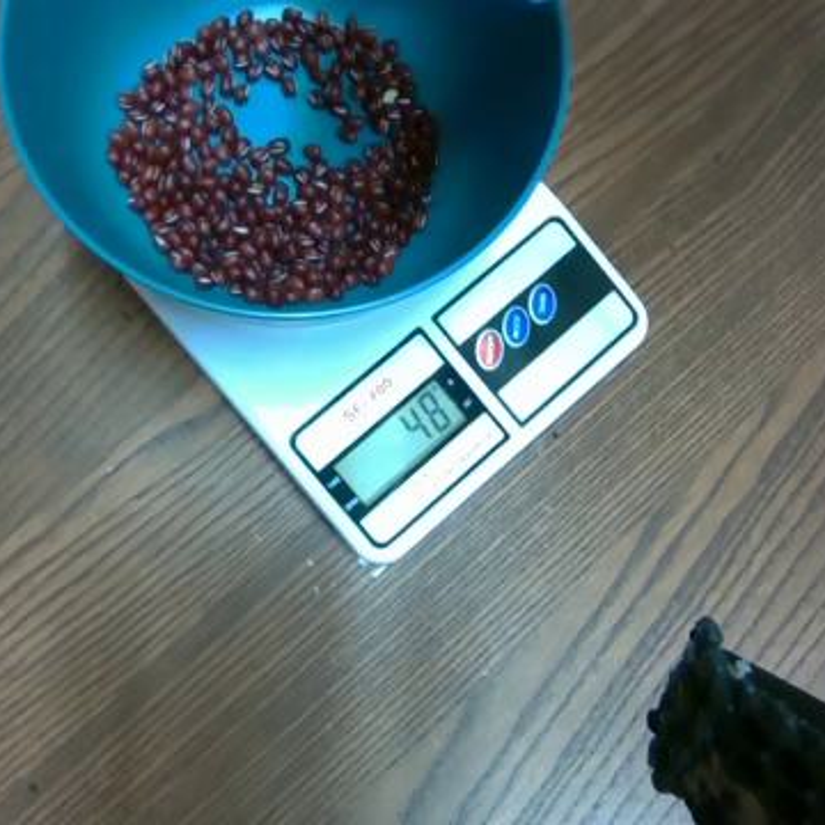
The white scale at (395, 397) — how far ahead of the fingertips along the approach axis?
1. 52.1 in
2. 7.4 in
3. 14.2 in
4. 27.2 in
2. 7.4 in

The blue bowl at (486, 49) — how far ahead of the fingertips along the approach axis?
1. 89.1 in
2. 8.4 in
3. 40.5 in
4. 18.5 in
2. 8.4 in

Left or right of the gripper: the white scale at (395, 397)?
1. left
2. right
2. right

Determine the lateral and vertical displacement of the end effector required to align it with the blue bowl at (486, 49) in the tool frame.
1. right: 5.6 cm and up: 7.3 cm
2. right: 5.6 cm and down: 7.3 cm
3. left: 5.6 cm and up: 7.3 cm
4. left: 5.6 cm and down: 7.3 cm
1. right: 5.6 cm and up: 7.3 cm

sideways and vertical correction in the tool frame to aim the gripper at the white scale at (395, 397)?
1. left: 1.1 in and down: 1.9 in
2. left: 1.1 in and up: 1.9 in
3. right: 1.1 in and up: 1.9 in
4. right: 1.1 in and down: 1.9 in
4. right: 1.1 in and down: 1.9 in

